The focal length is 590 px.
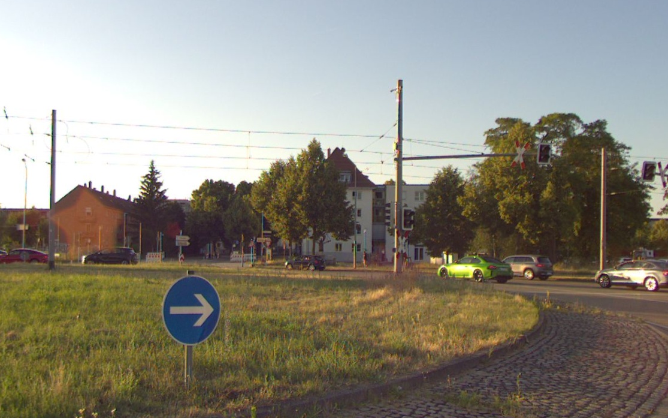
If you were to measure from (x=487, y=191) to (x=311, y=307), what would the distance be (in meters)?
41.4

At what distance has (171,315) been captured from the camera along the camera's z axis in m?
4.97

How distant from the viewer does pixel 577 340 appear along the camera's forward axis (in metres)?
9.22

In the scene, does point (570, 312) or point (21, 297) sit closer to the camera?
point (21, 297)

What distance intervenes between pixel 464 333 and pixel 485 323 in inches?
53.8

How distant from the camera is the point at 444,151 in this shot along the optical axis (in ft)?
91.8

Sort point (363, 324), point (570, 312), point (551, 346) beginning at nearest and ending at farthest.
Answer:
point (551, 346) → point (363, 324) → point (570, 312)

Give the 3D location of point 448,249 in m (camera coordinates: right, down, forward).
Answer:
(12.02, 4.17, 65.26)

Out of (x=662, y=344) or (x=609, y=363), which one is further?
(x=662, y=344)

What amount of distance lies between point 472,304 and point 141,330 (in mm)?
7813

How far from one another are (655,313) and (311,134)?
4707cm

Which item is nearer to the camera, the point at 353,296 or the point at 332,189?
the point at 353,296

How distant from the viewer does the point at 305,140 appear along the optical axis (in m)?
59.5

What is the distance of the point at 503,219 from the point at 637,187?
1979 cm

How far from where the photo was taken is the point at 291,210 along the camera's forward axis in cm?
5784

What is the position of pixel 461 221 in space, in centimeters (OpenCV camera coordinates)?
(1258, 129, 6180)

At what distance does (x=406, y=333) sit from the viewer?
8337 mm

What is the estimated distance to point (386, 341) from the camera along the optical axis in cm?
766

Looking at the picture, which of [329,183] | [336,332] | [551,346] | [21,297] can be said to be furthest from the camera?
[329,183]

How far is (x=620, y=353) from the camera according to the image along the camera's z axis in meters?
8.27

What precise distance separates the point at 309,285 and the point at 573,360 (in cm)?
987

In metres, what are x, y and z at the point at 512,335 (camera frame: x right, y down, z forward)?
(2.55, 1.77, 8.87)

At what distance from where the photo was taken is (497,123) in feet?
183
